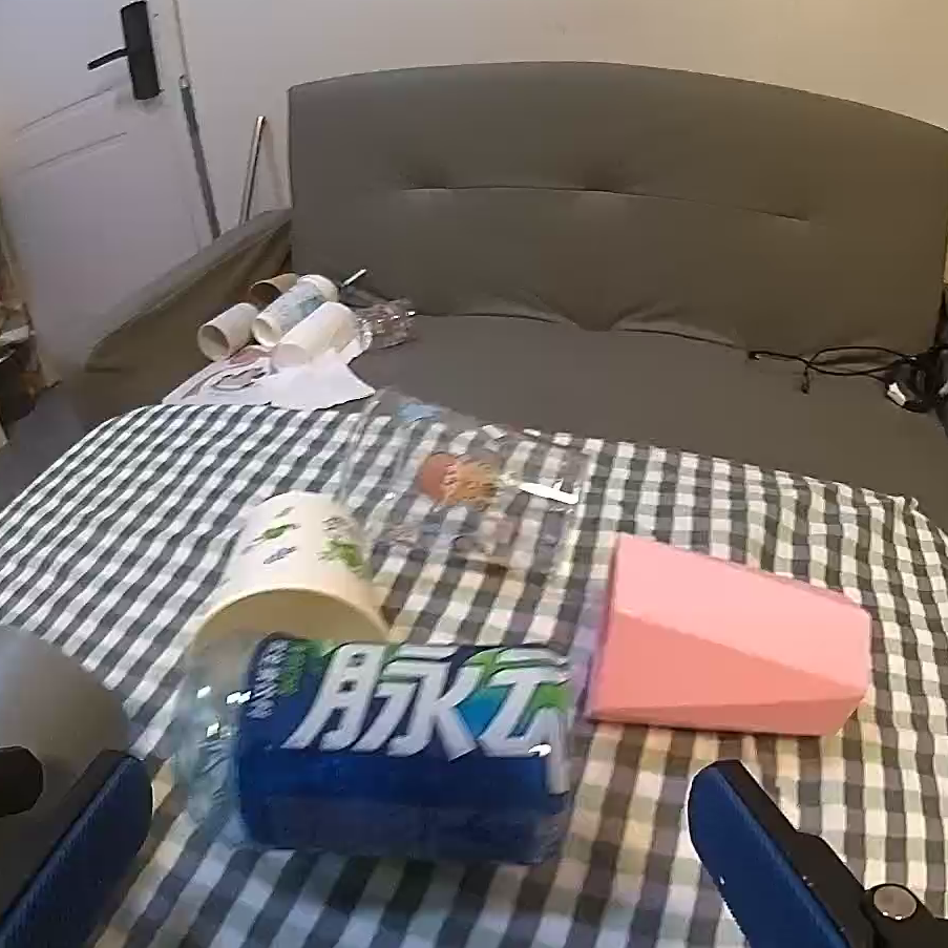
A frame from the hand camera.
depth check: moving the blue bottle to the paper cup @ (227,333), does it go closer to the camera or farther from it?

farther

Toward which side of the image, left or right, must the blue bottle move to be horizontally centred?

right

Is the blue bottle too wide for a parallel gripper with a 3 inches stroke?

no

